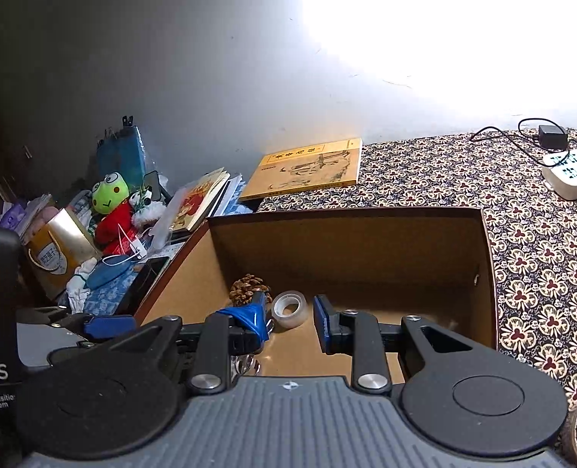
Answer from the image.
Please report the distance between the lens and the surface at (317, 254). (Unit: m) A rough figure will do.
0.32
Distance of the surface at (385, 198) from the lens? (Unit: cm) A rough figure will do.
43
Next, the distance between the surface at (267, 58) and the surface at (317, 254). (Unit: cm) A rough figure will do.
45
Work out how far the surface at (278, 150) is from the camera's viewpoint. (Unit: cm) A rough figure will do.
67
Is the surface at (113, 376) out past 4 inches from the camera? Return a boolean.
False
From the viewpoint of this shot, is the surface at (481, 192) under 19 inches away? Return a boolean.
True
